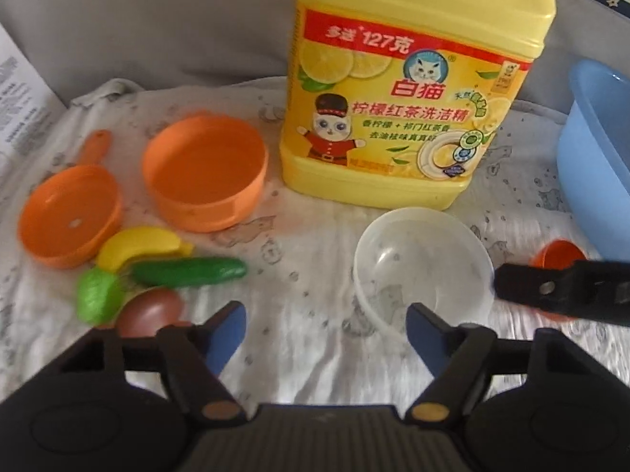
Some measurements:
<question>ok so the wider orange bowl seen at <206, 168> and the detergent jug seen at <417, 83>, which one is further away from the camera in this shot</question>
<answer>wider orange bowl</answer>
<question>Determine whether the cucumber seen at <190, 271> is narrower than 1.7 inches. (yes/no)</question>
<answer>Yes.</answer>
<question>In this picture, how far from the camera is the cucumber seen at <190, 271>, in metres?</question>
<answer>0.211</answer>
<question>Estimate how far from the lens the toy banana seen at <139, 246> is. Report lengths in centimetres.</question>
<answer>20.8</answer>
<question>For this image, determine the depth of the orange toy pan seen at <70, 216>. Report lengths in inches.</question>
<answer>9.0</answer>
